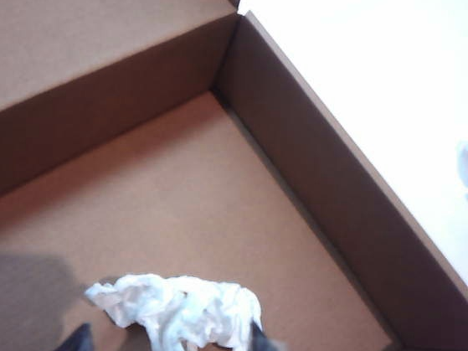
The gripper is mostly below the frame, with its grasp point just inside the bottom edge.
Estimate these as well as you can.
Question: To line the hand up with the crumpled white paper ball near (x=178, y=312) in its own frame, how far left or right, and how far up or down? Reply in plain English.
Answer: In the gripper frame, pointing the fingers straight at the crumpled white paper ball near (x=178, y=312) calls for a shift of 0.3 cm left and 4.1 cm down.

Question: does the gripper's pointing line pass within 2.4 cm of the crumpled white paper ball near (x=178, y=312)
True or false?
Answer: false

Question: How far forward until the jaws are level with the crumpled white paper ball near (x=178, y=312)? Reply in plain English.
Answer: The approach-axis offset between the TCP and the crumpled white paper ball near (x=178, y=312) is 4.6 cm.

